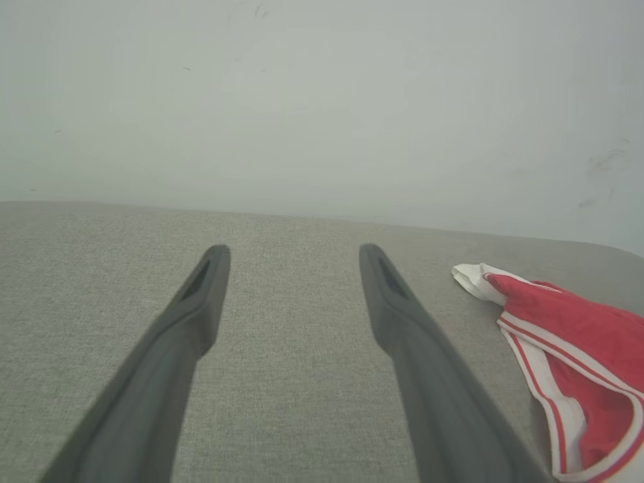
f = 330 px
Input: Measured from the camera, is point (27, 303) farther than point (192, 100)? (Y/N)
Output: N.
Input: Could you estimate how far point (620, 165) is from the camera, in m?
Output: 0.699 meters.
Input: Of point (230, 143) and the garment at (602, 363), which is a longer way from the camera?
Output: Point (230, 143).
Input: How far back from the lens is point (88, 56), in m?
Output: 0.449 meters.
Input: What depth would a depth sensor at the camera report for point (418, 319), in m?
Output: 0.076 meters.
